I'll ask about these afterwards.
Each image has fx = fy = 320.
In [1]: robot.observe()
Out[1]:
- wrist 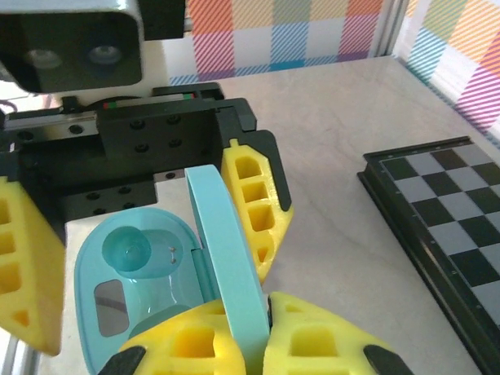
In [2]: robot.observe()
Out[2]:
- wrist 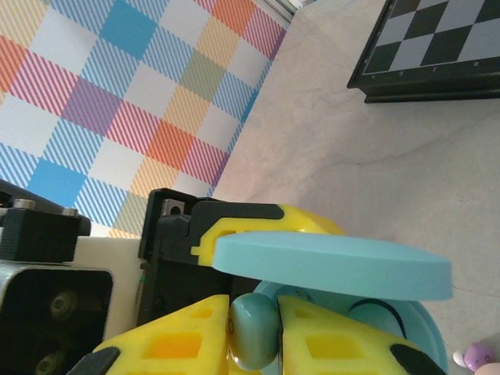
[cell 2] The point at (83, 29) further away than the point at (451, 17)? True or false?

True

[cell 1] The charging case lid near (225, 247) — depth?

Close to 2.7in.

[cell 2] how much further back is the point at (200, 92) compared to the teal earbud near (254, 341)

25.9in more distance.

